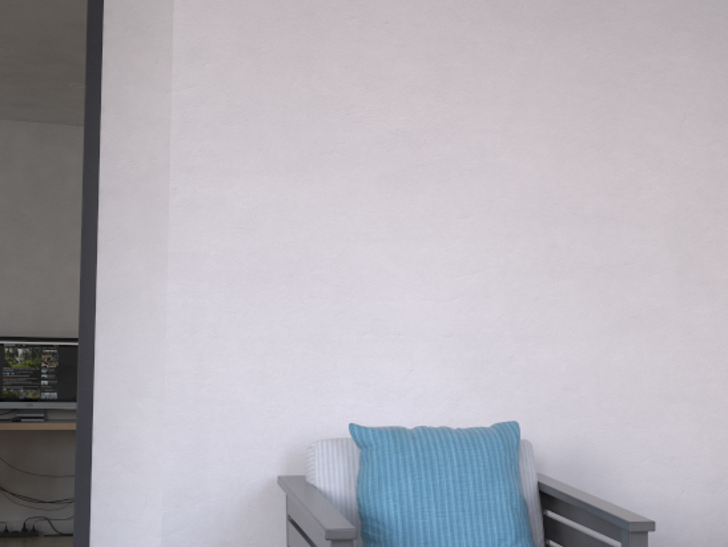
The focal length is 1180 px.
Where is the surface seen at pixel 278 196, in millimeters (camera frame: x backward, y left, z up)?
(-3496, 245, 223)

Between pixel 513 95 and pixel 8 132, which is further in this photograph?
pixel 8 132

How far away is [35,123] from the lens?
806 cm

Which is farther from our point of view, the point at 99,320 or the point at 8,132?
the point at 8,132

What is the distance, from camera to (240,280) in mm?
3443

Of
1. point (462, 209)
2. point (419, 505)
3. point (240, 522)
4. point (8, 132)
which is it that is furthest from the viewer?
point (8, 132)

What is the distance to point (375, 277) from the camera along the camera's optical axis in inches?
140

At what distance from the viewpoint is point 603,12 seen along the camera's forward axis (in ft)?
12.7

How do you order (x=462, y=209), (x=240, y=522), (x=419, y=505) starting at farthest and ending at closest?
(x=462, y=209) → (x=240, y=522) → (x=419, y=505)

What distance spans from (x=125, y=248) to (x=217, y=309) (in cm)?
32

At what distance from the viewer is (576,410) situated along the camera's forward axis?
3.72m

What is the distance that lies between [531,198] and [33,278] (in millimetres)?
5026

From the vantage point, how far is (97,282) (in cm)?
350

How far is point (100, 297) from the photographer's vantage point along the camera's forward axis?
349 centimetres

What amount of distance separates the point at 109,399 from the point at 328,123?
1.02 metres

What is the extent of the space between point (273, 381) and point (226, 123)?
754 millimetres

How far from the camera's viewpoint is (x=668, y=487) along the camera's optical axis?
3791 millimetres

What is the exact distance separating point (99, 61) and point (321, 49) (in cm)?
64

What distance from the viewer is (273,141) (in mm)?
3505

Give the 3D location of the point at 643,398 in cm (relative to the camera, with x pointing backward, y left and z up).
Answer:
(-379, -91, -41)

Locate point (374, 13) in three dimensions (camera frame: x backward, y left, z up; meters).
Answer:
(-3.63, -0.04, 0.78)

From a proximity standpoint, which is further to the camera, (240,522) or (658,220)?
(658,220)

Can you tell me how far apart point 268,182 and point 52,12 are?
2.63 metres
